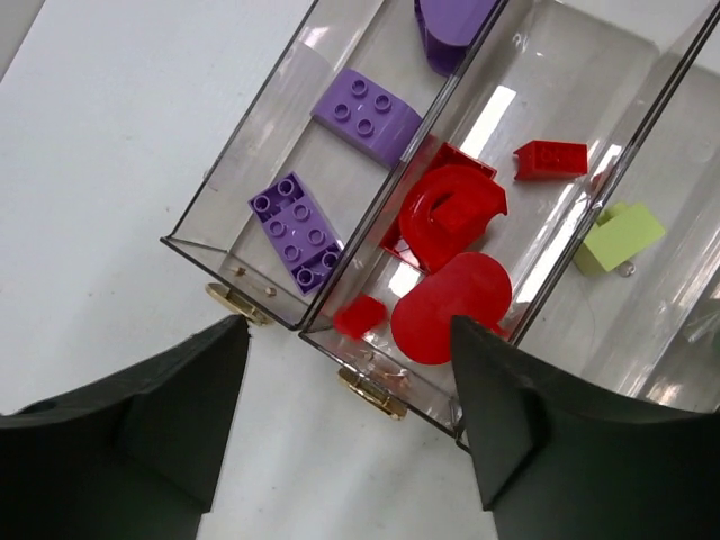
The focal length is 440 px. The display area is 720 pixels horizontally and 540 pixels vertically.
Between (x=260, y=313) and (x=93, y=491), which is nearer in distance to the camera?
(x=93, y=491)

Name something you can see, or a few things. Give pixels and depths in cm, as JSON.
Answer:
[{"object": "purple brick", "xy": [455, 27], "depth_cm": 21.9}]

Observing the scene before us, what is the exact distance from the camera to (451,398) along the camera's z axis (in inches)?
9.23

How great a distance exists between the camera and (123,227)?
0.923 ft

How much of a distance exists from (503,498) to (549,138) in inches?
8.02

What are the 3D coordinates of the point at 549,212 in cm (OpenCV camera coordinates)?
(10.1, -3.5, 23.8)

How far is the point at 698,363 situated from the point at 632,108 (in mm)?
138

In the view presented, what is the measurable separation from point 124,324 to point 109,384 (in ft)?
0.700

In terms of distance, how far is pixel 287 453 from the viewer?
0.255 metres

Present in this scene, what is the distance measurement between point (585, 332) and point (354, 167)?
156mm

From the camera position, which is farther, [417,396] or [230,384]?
[417,396]

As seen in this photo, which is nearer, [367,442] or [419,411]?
[419,411]

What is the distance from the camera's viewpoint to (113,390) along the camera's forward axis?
84 millimetres

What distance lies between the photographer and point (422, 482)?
24.2cm

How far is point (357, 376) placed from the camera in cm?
20.5

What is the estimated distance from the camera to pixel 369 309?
236 mm

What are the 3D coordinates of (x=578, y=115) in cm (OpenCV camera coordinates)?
(11.8, -8.8, 23.9)

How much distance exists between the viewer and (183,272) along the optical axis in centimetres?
27.3
